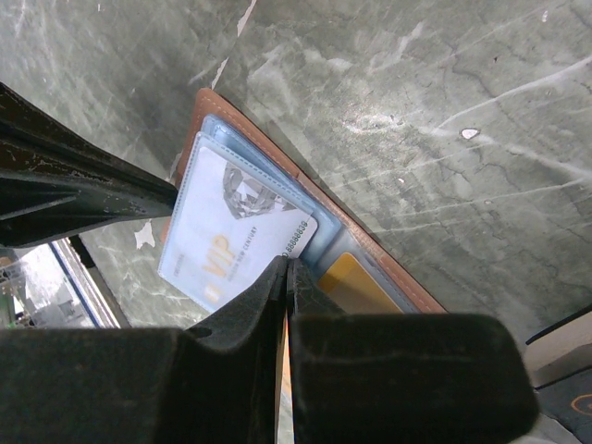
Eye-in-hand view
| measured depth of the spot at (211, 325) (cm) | 8 |
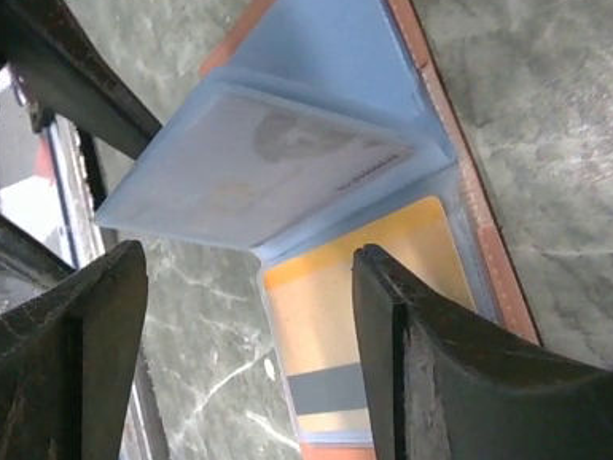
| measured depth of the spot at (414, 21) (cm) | 16 |
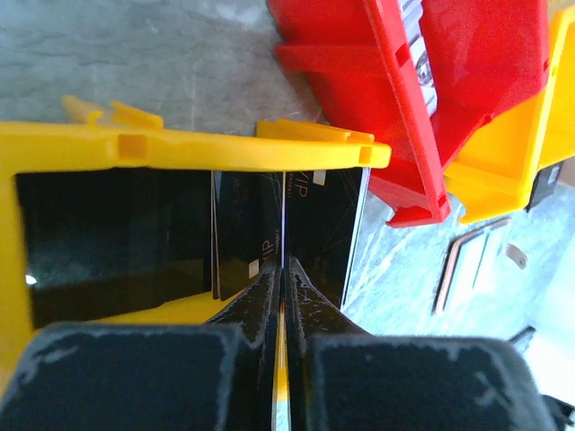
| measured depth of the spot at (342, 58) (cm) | 15 |
